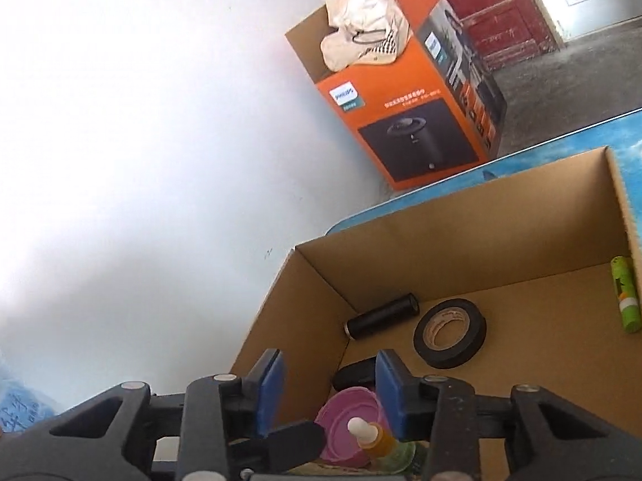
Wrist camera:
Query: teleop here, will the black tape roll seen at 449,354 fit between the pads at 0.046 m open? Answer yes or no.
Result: no
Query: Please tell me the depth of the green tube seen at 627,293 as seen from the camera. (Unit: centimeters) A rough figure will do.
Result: 26 cm
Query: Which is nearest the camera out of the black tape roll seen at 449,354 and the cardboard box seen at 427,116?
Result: the black tape roll
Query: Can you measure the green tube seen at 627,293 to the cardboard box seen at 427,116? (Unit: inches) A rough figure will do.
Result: 45 in
